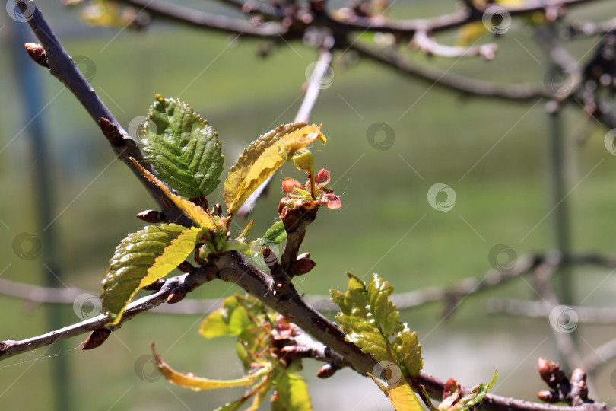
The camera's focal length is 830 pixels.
How far is the spot at (x=161, y=110) to the small green leaflet located at (x=204, y=382)? In centimetres, please.

Approx. 8.0 centimetres.

quick q: the small green leaflet located at (x=204, y=382) under 40 centimetres from the cam?

Yes.

Is the spot at (x=180, y=181) at less than 50 centimetres from the camera?

Yes.

